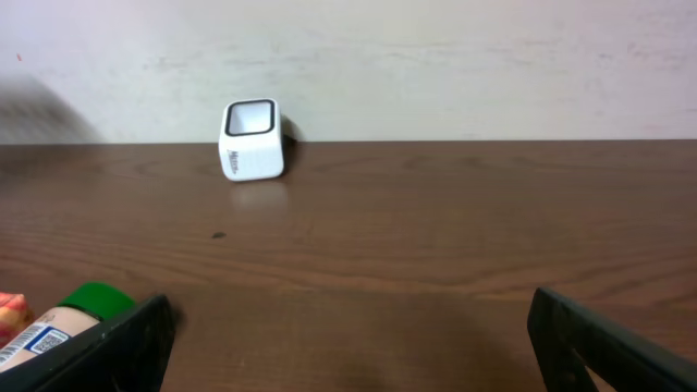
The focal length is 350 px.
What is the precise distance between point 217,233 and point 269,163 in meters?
0.134

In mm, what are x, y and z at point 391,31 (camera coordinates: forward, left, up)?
(524, -69, 243)

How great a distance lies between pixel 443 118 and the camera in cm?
57.9

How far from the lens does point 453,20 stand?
0.506m

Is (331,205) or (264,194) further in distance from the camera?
(264,194)

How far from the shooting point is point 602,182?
45.5cm

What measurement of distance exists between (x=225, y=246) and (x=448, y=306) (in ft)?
0.788

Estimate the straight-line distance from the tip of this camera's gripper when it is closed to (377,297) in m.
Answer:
0.230

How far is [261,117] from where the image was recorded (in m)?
0.529

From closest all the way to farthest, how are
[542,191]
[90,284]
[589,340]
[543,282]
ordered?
1. [589,340]
2. [90,284]
3. [543,282]
4. [542,191]

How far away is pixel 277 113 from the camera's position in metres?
0.531

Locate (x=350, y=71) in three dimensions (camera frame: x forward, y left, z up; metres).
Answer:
(0.562, -0.008, 0.196)

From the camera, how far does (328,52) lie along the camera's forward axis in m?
0.552

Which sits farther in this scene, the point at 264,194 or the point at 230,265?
the point at 264,194

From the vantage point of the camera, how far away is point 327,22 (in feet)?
1.739

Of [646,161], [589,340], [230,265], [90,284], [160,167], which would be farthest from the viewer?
[160,167]

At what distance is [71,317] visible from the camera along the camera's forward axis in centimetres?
23.2

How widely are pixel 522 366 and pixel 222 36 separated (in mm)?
584

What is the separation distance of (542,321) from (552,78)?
55.1cm

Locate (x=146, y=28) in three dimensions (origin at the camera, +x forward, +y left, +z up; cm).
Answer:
(57.1, 32.4, 27.0)

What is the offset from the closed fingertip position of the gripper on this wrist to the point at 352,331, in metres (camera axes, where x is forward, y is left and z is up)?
(0.192, -0.006, -0.076)

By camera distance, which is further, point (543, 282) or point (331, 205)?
point (331, 205)

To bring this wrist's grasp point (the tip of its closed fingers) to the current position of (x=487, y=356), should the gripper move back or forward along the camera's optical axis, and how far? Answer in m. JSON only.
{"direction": "forward", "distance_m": 0.165}

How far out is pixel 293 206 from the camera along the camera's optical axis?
0.452m

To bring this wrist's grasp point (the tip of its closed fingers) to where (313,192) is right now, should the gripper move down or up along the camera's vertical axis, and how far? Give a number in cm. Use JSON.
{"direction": "up", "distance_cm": 3.8}

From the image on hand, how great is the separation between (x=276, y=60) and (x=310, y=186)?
0.227 metres

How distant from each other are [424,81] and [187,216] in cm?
39.8
